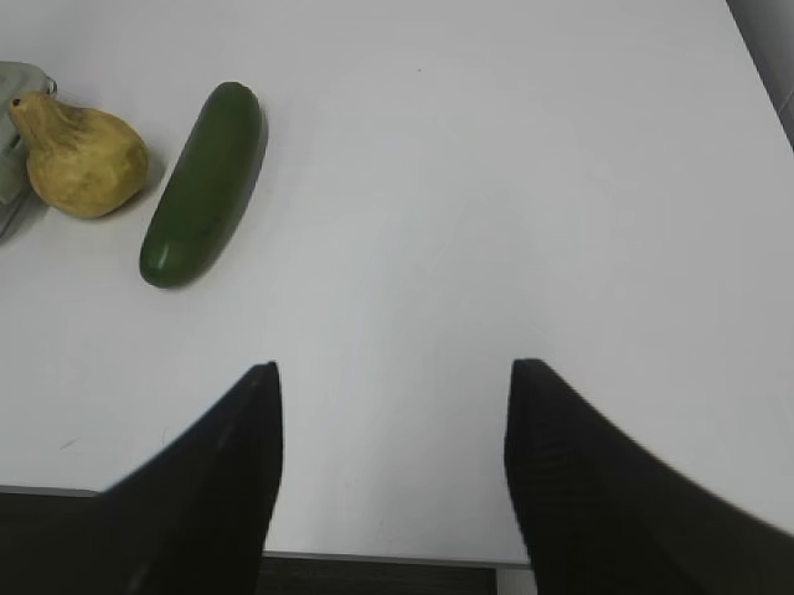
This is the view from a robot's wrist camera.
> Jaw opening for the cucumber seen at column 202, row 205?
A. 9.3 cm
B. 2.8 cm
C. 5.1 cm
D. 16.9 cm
C
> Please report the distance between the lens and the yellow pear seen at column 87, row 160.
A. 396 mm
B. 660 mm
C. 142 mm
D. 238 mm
A
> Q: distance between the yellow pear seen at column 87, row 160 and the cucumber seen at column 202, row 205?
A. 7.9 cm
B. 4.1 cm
A
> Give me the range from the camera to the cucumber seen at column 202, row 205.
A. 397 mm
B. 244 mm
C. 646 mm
A
